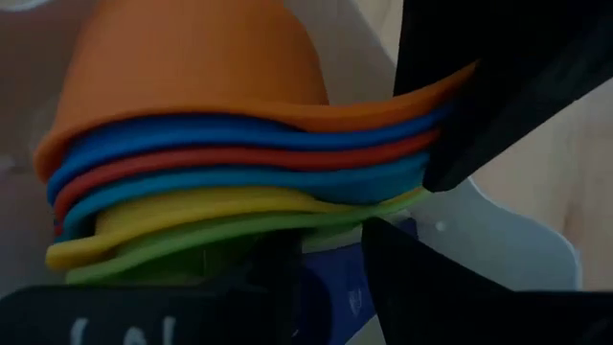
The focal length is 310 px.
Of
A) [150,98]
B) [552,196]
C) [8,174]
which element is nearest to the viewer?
[150,98]

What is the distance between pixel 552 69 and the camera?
6.7 cm

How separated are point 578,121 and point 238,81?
11.80 inches

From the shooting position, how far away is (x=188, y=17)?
3.05 inches

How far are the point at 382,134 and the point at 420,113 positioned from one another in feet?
0.036

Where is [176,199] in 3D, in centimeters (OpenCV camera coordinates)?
(-3.1, 0.6, 7.2)

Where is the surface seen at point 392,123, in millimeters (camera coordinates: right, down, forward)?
(21, -13, 78)

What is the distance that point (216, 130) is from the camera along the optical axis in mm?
72

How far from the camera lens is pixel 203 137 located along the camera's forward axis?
0.071 m

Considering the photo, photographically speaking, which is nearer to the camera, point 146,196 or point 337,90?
point 146,196

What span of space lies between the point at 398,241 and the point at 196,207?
52 millimetres

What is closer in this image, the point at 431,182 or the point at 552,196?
the point at 431,182

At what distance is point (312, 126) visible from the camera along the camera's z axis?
7.6 cm

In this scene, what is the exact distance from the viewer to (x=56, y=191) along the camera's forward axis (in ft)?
0.249

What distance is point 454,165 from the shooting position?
79 millimetres

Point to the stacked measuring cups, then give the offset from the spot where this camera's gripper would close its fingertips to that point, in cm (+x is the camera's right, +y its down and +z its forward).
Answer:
[240, 163], offset (-2.7, -2.2, -3.4)

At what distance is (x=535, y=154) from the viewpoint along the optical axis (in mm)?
233

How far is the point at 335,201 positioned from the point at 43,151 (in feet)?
0.252
